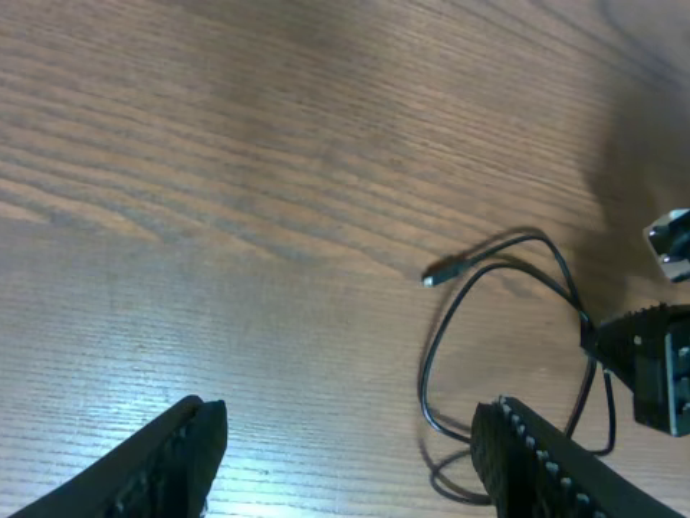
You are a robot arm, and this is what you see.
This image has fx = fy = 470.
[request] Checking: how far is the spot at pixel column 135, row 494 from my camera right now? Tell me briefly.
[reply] About 6.9 cm from the camera.
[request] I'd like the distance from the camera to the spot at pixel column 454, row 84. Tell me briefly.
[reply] Approximately 33.5 cm.
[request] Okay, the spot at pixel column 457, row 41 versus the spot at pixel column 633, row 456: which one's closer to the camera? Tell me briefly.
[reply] The nearer one is the spot at pixel column 457, row 41.
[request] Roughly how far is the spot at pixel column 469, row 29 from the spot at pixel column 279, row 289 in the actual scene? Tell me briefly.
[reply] Roughly 23.2 cm.
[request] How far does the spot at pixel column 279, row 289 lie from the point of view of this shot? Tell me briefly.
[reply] 30.4 cm.
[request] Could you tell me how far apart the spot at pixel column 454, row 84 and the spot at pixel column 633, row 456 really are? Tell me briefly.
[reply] Best guess: 33.9 cm.
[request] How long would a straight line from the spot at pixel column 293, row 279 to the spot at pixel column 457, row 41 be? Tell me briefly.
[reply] 20.8 cm or so.
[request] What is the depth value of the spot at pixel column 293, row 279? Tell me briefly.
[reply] 30.7 cm.
